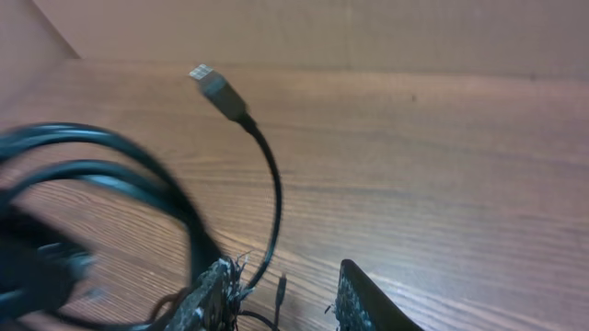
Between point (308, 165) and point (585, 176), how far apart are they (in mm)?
349

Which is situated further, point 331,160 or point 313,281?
point 331,160

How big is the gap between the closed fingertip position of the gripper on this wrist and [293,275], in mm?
291

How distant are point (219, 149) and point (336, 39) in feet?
0.962

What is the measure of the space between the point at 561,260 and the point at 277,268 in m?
0.313

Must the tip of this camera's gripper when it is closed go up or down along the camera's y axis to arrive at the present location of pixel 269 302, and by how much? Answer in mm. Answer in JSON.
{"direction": "down", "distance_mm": 130}

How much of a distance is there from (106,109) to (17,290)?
0.706 metres

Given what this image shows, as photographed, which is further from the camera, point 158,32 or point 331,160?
point 158,32

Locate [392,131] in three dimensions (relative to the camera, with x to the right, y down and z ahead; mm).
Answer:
(158, -50, 469)

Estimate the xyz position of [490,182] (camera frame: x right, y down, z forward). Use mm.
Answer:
(258, 24, 384)

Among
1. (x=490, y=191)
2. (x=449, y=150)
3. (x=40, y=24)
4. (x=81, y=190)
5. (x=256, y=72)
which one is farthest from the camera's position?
(x=40, y=24)

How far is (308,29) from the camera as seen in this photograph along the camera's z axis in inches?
21.76

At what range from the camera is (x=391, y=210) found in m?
0.390

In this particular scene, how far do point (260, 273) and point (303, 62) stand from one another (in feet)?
1.398

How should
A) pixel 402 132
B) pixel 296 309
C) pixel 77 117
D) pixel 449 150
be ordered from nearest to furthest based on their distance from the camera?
pixel 296 309
pixel 449 150
pixel 402 132
pixel 77 117

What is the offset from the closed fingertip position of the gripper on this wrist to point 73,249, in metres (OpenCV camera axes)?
(-0.077, -0.004, 0.010)

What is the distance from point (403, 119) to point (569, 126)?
0.216 metres

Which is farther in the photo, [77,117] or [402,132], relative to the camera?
[77,117]

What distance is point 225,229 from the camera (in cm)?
42.6

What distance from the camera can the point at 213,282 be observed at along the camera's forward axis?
0.074 meters

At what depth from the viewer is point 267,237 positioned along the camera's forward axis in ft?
1.326

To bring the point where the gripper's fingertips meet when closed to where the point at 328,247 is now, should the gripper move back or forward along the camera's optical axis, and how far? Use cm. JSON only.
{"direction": "forward", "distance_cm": 28.4}

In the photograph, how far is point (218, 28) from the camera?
2.044 feet

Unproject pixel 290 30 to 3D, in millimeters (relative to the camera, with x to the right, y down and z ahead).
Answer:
(-3, -254, 568)

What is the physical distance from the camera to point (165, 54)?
74.5 cm

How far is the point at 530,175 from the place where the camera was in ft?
1.243

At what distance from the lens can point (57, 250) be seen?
0.100 metres
